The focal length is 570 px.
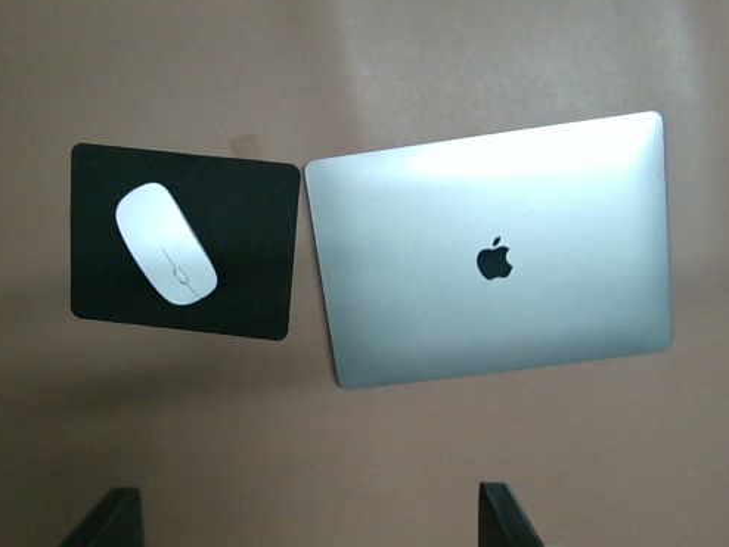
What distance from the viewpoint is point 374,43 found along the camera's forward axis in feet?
1.576

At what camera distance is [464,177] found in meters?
0.494

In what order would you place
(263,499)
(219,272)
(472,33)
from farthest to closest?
(263,499)
(219,272)
(472,33)

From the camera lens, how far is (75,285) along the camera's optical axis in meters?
0.524

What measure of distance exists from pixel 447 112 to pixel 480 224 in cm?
10.0

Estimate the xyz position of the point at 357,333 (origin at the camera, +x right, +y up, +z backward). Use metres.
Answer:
(-0.006, -0.055, -0.521)

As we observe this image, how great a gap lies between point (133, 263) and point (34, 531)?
12.23 inches

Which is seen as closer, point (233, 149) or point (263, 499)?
point (233, 149)

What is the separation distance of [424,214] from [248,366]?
0.706 ft

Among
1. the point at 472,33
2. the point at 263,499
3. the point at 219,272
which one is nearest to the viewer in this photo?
the point at 472,33

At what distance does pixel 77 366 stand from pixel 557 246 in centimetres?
45.9

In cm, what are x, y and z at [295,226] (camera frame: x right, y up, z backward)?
(-6.1, 4.2, -50.9)

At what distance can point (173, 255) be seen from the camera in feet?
1.628

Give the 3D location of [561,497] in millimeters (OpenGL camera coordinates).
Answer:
(190, -217, -551)

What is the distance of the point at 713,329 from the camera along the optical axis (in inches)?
20.37

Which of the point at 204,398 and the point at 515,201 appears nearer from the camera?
the point at 515,201

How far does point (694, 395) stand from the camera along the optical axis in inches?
20.84

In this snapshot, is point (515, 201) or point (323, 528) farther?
point (323, 528)

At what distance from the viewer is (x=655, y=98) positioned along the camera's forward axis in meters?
0.483

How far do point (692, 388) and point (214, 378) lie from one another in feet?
1.458

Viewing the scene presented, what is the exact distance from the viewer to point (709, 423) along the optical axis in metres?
0.534

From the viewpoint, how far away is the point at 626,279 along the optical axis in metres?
0.506

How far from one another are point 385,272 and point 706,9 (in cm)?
33.6
